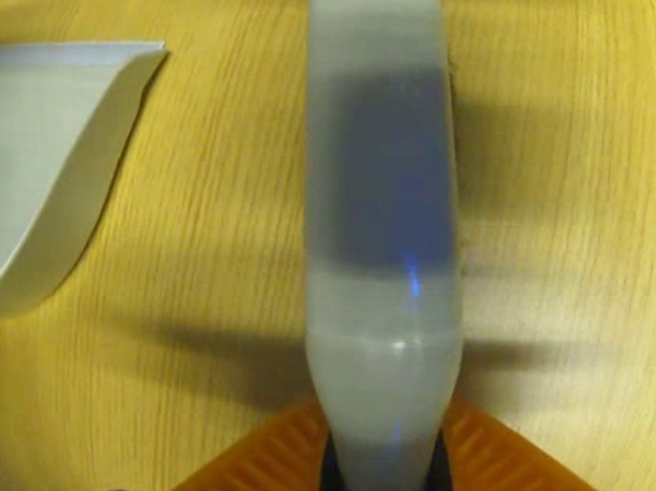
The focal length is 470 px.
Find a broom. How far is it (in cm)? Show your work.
Pixel: (383, 176)
Opposite edges: (306, 332), (460, 329)
Apparent size = sqrt((460 - 306)^2 + (332 - 329)^2) = 154 px
Real size ≈ 3.5 cm
Distance from the camera = focal length * real size / apparent size = 470 * 3.5 / 154 = 10.7 cm
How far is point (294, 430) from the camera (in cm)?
11.0
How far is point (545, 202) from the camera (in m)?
0.144
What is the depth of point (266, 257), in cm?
15.3
